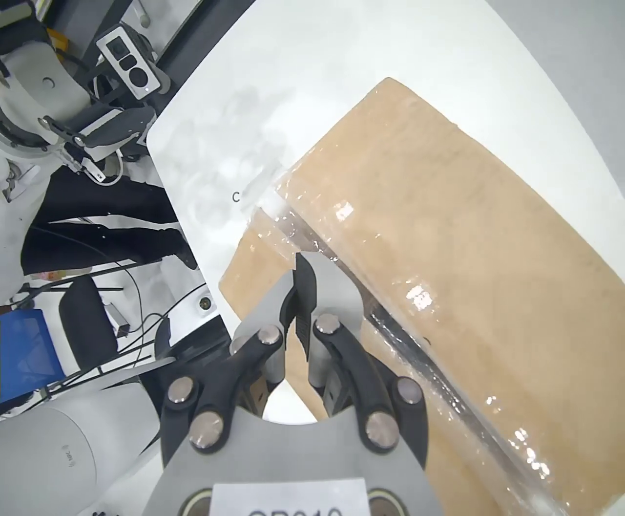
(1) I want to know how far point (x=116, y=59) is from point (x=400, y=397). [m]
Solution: approximately 0.350 metres
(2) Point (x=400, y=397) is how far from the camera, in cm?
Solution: approximately 6.5 centimetres
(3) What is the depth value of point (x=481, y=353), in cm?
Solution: approximately 13.7 centimetres
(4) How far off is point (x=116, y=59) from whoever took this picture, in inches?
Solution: approximately 8.2 inches
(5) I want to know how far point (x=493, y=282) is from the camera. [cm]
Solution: approximately 13.9 centimetres
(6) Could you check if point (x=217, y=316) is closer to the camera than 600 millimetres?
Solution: nope
